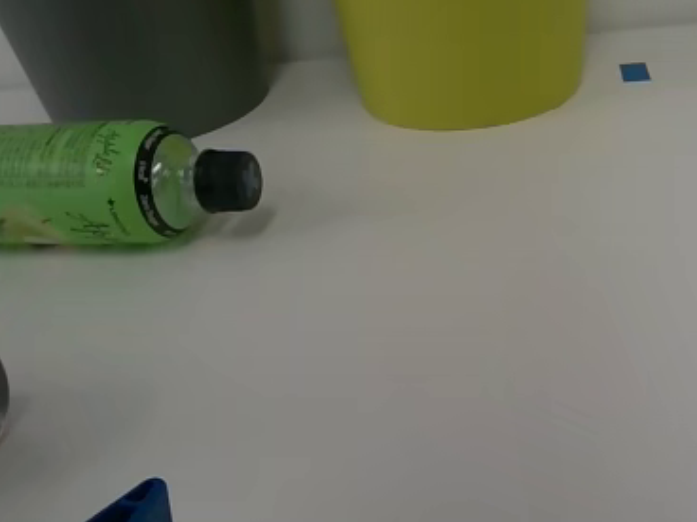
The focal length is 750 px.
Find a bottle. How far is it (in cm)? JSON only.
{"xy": [110, 182], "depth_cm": 35.2}
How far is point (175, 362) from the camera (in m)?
0.307
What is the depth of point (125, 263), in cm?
37.9
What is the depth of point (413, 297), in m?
0.326
